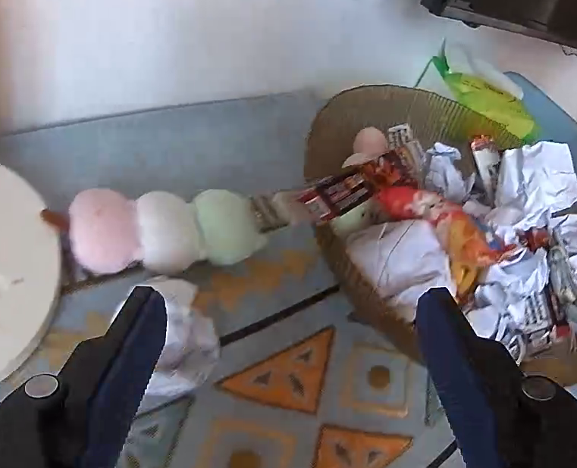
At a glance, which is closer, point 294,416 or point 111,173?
point 294,416

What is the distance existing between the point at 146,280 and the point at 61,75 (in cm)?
15.1

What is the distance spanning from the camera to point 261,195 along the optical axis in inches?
13.12

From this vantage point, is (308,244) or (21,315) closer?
(21,315)

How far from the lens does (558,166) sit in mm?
270

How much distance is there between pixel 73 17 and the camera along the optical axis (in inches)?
9.65

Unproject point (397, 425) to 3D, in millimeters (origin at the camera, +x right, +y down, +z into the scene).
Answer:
(63, 114, 252)

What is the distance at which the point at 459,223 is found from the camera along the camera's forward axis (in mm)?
230

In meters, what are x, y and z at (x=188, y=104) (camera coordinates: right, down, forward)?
(-0.081, -0.104, 0.361)

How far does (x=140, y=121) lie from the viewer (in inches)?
12.96

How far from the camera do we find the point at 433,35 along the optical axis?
18.72 inches

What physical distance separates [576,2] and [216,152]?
0.404m

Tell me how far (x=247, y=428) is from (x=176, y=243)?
0.350 ft

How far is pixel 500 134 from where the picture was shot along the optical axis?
386 mm

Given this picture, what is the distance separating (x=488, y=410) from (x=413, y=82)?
521 millimetres

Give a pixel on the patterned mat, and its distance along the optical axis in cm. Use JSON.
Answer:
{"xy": [255, 464], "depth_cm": 21.2}

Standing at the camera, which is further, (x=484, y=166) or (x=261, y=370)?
(x=484, y=166)

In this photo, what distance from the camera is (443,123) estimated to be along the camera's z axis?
0.387 meters

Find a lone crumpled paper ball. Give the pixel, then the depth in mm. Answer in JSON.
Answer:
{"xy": [183, 339], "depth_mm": 210}

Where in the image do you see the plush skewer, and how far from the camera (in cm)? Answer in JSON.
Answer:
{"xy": [160, 229], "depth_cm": 25.1}
